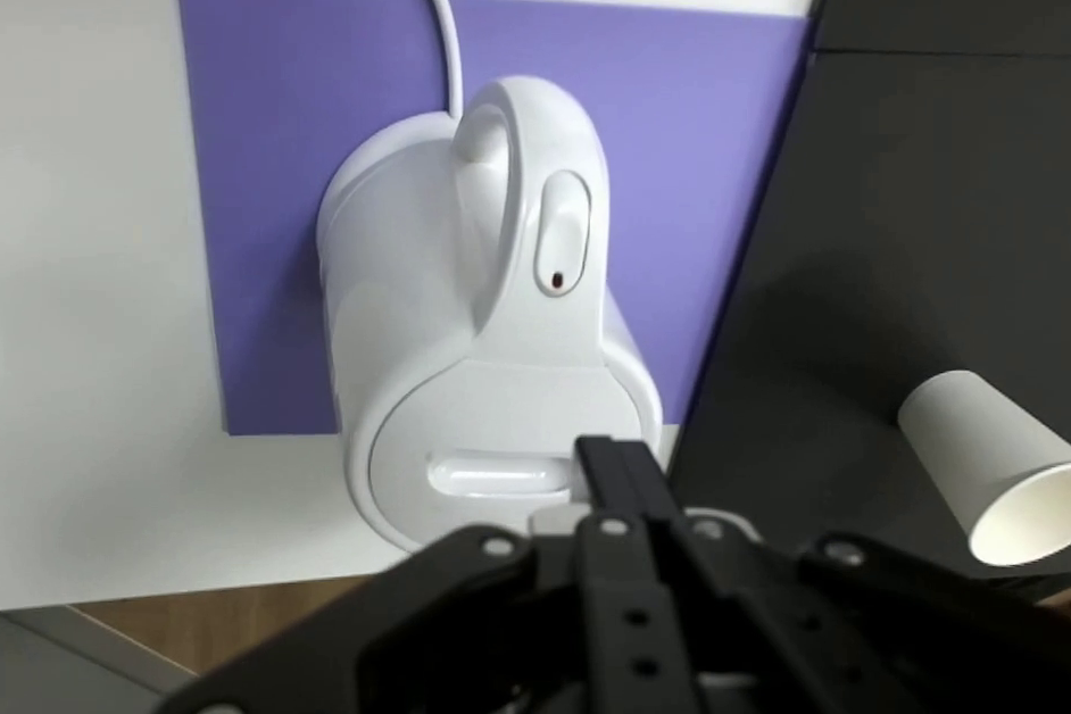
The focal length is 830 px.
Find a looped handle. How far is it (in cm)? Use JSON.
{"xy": [523, 129], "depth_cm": 26.8}
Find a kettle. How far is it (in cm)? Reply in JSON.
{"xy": [488, 367], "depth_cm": 28.1}
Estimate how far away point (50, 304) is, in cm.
44.3
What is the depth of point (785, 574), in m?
0.118
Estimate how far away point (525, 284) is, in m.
0.264
